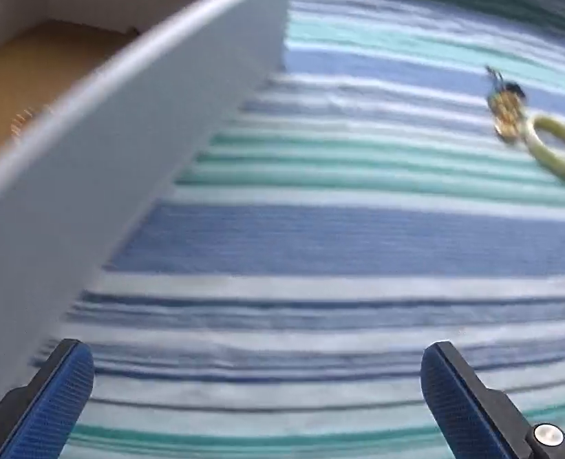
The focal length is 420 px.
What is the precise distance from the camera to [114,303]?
0.677 ft

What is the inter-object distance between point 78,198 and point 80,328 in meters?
0.069

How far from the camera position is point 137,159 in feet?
0.684

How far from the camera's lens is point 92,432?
16.5cm

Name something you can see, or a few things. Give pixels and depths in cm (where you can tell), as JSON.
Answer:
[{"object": "pale green bangle", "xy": [558, 147]}, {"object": "white box", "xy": [93, 130], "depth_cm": 16.5}]

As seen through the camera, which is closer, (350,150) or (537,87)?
(350,150)

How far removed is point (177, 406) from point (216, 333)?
0.041 meters

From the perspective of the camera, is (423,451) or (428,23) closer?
(423,451)

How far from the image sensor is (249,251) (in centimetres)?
23.6

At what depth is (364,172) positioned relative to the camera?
0.284 m

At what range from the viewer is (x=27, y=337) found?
17.1 centimetres

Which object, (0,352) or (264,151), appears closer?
(0,352)

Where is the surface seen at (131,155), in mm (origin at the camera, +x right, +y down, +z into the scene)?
(-75, -37, 201)

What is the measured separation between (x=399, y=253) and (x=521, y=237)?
101mm

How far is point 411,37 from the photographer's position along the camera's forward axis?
0.430 metres

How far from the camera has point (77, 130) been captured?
0.505 ft

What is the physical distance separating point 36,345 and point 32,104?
213 millimetres

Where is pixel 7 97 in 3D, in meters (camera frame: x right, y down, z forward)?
(-0.236, -0.115, 0.299)
